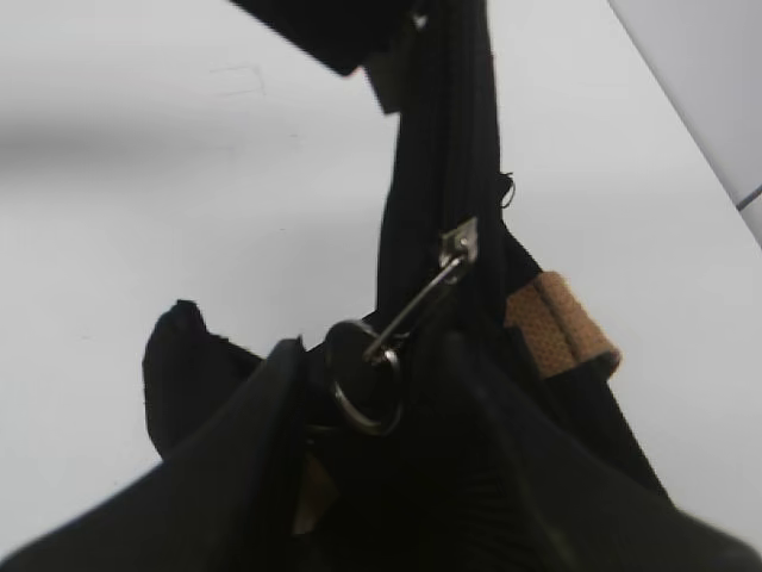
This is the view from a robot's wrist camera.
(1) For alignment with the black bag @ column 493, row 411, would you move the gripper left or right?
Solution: Looks like right.
